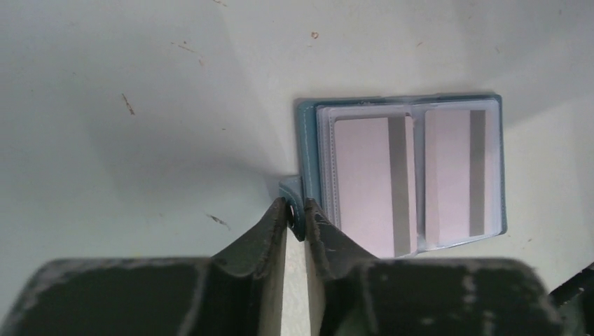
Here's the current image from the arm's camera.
Pixel <192, 47> is how far from the camera, in centimetres? Number only.
15.0
Pixel <106, 185> is how far from the camera, in centimetres? Number only.
14.1
Pixel <576, 285> is how far from the camera, in centimetres? Number only.
26.8
Pixel <416, 227> is how far from the camera, in centimetres? Number only.
19.7
Pixel <85, 82> is how far from the camera, in centimetres? Number only.
13.5
